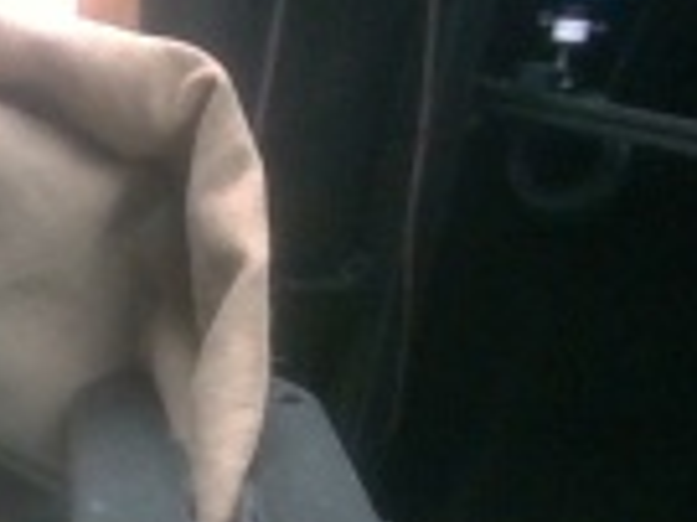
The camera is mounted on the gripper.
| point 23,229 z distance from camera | 98 millimetres. |
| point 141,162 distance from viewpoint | 101 millimetres. |
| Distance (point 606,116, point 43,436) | 1519 millimetres. |
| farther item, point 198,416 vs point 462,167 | Point 462,167. |
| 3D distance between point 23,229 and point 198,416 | 24 millimetres. |
